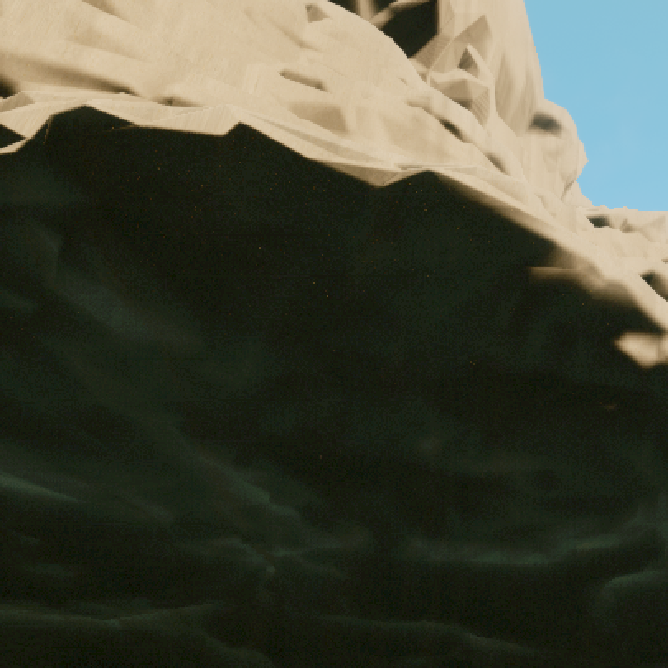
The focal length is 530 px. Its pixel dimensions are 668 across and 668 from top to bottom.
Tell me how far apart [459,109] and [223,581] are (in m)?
10.4

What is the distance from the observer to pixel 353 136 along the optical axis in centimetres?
883

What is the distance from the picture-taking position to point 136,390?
678 cm

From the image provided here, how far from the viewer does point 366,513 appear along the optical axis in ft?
24.3

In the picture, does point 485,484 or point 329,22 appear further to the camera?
point 329,22

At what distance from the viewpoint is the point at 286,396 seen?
6486 millimetres

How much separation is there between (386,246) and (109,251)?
2.66m

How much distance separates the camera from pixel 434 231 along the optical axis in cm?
533

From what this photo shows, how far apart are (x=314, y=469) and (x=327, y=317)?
7.26 ft

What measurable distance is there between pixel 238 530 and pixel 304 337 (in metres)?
4.85

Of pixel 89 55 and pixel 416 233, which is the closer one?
pixel 416 233

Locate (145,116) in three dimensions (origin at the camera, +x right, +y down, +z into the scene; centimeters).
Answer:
(-163, -192, 495)

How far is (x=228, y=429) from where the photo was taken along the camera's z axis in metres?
6.91

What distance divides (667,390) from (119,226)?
623 centimetres

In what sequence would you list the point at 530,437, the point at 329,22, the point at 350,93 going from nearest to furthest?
the point at 530,437
the point at 350,93
the point at 329,22

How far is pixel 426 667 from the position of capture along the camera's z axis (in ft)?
30.7

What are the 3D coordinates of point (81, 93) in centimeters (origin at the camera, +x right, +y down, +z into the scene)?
(-273, -264, 624)

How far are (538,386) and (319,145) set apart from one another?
3.57m

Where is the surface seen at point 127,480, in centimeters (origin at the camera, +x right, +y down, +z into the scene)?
(-303, 221, 821)

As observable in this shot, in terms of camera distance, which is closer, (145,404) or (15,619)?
(145,404)

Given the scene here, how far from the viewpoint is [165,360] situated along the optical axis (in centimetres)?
632

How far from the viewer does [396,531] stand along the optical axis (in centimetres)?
772

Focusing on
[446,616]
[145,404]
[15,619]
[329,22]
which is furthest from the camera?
[15,619]
